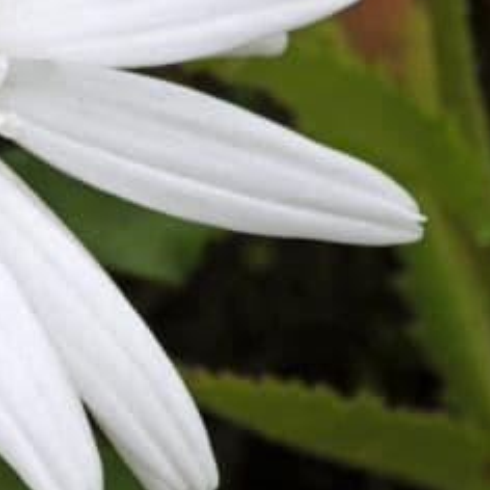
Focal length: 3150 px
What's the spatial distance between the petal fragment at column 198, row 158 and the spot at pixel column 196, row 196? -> Just about 0.3 centimetres.
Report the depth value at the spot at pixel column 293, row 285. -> About 35.2 centimetres.
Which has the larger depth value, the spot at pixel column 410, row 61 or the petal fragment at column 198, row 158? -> The spot at pixel column 410, row 61 is further away.
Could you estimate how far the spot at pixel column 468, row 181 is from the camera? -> Around 26.3 centimetres.
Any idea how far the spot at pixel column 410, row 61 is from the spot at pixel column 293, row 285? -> ~5.6 centimetres
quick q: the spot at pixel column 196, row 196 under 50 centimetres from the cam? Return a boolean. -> True
